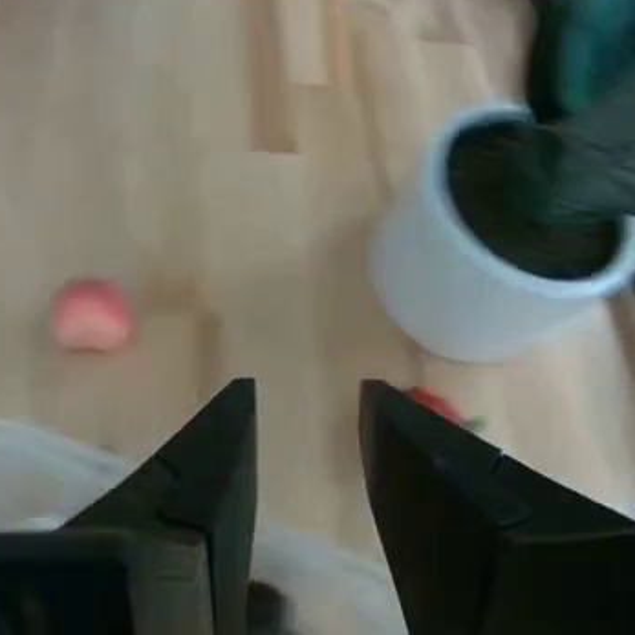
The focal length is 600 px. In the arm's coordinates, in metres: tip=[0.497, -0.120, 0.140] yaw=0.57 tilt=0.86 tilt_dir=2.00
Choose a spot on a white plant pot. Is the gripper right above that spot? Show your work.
White plant pot: pixel (474, 306)
Where the gripper would land: (231, 523)
Offset right in the image: about 0.094 m
Offset up in the image: about 0.082 m
Image right, in the arm's axes = (cos(yaw), sin(yaw)) = (cos(0.57), sin(0.57)) = (0.842, 0.540)
Image up, in the arm's axes = (-sin(yaw), cos(yaw)) = (-0.540, 0.842)
Move = offset right * image right + offset up * image up = 0.094 * (0.842, 0.540) + 0.082 * (-0.540, 0.842) = (0.035, 0.120) m
Target = tip + move = (0.497, -0.120) + (0.035, 0.120) = (0.532, 0.000) m
Distance to move = sqrt(0.035^2 + 0.120^2) = 0.125 m
Lined up (within 0.02 m)? 0.125 >= 0.02, so no
